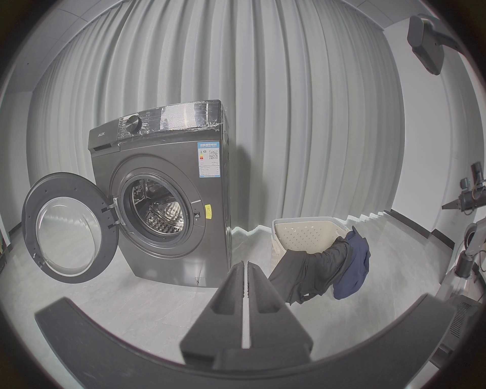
Can you tell how far the blue-and-white label is from the camera in inches? Round it.
Answer: 15 in
What is the depth value of the navy garment located at column 351, row 280 in inches? Round it.
Answer: 16 in
Looking at this picture, how long is the blue-and-white label in inches? Round it.
Answer: 4 in
Pick the nearer of the washer and the cloth located at column 302, row 276.
Answer: the cloth
